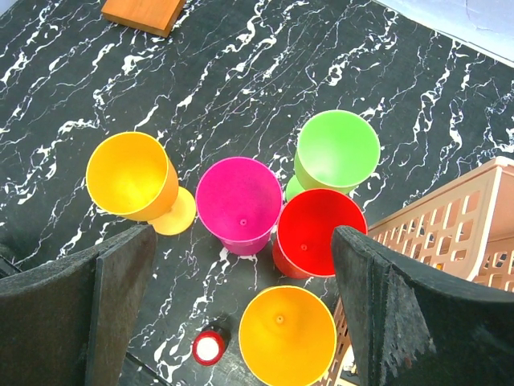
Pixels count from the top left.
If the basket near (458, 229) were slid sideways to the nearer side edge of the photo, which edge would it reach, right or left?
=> right
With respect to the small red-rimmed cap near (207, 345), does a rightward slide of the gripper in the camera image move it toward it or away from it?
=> away from it
